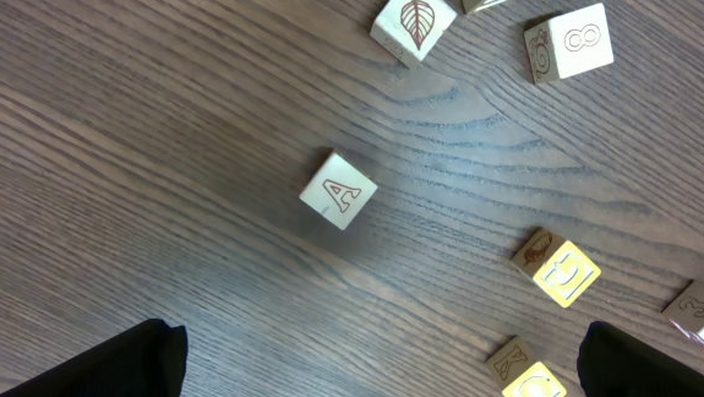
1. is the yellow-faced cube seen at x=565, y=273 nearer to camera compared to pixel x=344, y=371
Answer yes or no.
yes
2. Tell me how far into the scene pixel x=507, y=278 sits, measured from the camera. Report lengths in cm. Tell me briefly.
From the viewpoint of this photo, pixel x=507, y=278 is 24.9 cm away.
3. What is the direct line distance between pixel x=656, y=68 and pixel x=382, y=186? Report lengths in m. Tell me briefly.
From pixel x=656, y=68 to pixel x=382, y=186 it is 0.179 m.
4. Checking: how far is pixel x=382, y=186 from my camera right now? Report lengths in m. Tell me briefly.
Relative to the camera, pixel x=382, y=186 sits at a depth of 0.238 m.
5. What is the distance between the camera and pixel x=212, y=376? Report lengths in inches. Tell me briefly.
Relative to the camera, pixel x=212, y=376 sits at a depth of 10.1 in.
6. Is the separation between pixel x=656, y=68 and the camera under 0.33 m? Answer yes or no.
yes
